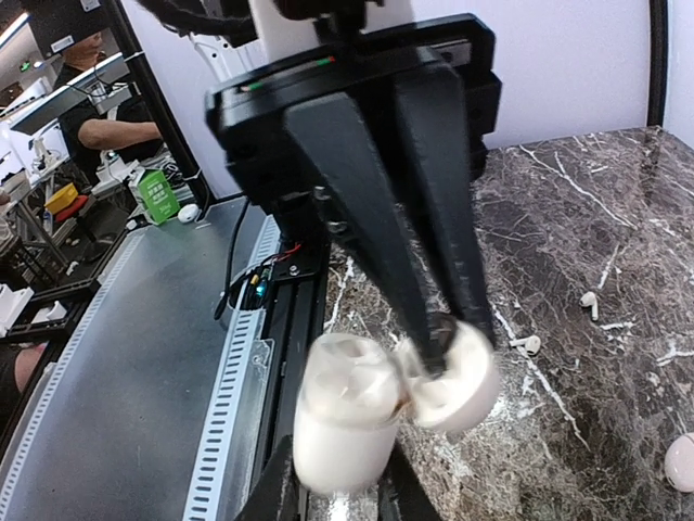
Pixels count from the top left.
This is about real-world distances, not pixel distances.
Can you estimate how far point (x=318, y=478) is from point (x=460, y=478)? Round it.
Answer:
26 centimeters
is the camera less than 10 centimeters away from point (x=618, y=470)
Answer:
Nope
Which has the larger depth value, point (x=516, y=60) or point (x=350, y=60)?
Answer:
Point (x=516, y=60)
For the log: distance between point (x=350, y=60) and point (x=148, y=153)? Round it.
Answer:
132 centimeters
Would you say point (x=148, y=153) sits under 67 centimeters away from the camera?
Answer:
Nope
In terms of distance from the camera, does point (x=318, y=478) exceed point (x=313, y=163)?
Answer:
Nope
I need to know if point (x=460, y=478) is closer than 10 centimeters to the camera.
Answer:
Nope
